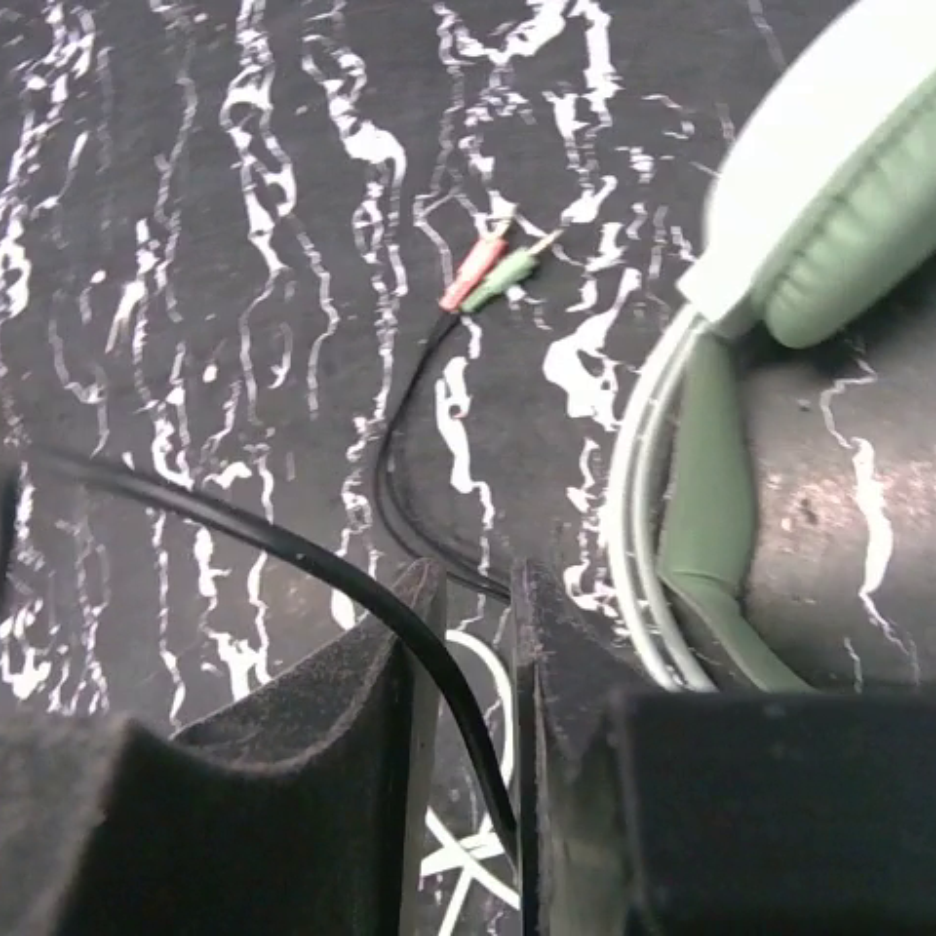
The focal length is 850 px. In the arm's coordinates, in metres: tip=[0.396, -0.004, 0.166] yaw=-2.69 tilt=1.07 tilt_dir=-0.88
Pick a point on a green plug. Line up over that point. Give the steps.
Green plug: at (513, 272)
Where the gripper would land: (650, 587)
Gap right in the image: about -0.054 m
Gap up in the image: about 0.120 m
Image right, in the arm's axes = (cos(yaw), sin(yaw)) = (cos(-2.69), sin(-2.69)) = (-0.900, -0.436)
Image up, in the arm's axes = (-sin(yaw), cos(yaw)) = (0.436, -0.900)
Move = gap right * image right + gap up * image up = -0.054 * (-0.900, -0.436) + 0.120 * (0.436, -0.900) = (0.101, -0.084) m
New position = tip + move = (0.396, -0.004) + (0.101, -0.084) = (0.497, -0.088) m
Distance to move = sqrt(0.101^2 + (-0.084)^2) = 0.131 m
Lined up before moving (within 0.02 m)? 0.131 >= 0.02, so no
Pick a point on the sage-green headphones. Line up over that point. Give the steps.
Sage-green headphones: at (933, 88)
Where the gripper would land: (650, 587)
Gap right in the image: about 0.083 m
Gap up in the image: about 0.103 m
Image right, in the arm's axes = (cos(yaw), sin(yaw)) = (cos(-2.69), sin(-2.69)) = (-0.900, -0.436)
Image up, in the arm's axes = (-sin(yaw), cos(yaw)) = (0.436, -0.900)
Move = gap right * image right + gap up * image up = 0.083 * (-0.900, -0.436) + 0.103 * (0.436, -0.900) = (-0.030, -0.129) m
New position = tip + move = (0.396, -0.004) + (-0.030, -0.129) = (0.366, -0.133) m
Distance to move = sqrt((-0.030)^2 + (-0.129)^2) = 0.132 m
Lined up before moving (within 0.02 m)? 0.132 >= 0.02, so no
